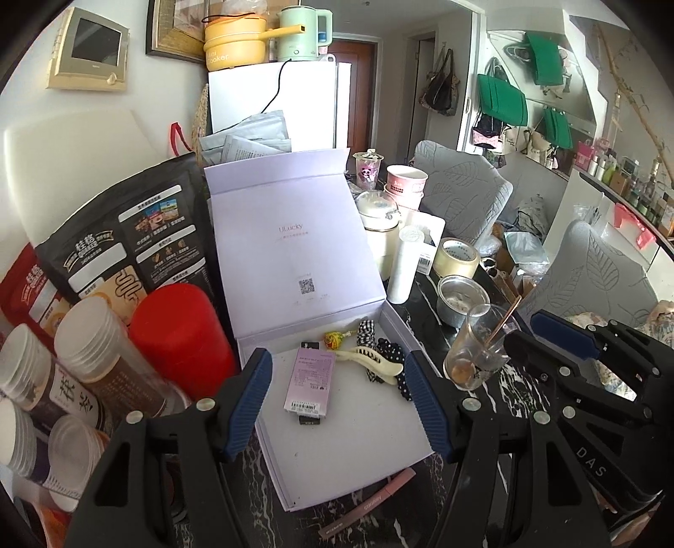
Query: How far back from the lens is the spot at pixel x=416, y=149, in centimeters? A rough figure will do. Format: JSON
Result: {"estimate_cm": 78}
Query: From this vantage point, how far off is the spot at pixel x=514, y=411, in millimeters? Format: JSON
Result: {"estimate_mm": 286}
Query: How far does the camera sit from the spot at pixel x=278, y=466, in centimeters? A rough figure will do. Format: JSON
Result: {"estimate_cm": 24}
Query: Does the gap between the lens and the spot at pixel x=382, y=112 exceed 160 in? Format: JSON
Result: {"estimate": false}
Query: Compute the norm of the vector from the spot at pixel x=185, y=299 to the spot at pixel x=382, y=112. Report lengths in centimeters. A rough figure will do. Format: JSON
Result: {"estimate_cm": 355}
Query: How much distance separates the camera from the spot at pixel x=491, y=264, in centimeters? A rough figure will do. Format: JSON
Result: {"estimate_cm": 163}
